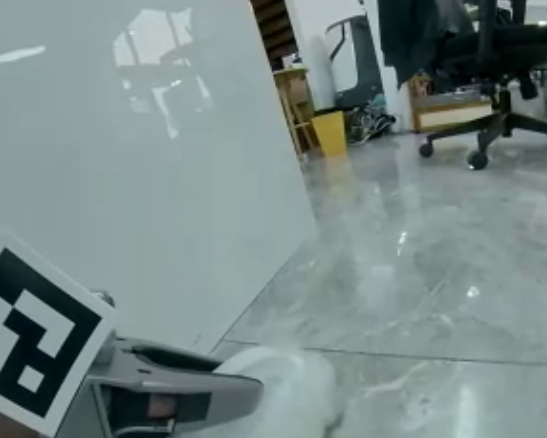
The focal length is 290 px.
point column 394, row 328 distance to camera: 297 millimeters.
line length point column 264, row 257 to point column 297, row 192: 196 millimeters.
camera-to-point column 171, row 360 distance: 204 millimeters.
